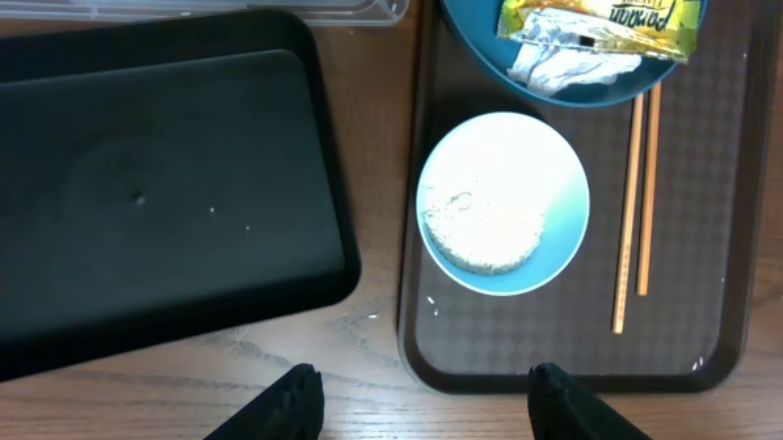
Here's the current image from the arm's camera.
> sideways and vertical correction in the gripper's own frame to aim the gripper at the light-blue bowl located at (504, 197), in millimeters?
61 mm right, then 39 mm down
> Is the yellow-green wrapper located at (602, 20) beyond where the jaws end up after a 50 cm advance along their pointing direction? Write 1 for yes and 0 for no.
0
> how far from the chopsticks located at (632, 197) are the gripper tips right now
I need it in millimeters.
308 mm
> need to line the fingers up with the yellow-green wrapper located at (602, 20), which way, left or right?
right
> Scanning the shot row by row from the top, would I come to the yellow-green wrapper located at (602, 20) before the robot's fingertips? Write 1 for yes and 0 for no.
1
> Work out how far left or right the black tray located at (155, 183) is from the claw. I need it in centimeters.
17.6 cm left
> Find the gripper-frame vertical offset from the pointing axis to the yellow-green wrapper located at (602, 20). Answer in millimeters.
78 mm up
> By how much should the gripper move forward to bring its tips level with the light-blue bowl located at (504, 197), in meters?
0.223 m
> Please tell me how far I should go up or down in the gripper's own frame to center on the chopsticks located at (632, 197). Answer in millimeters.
50 mm down
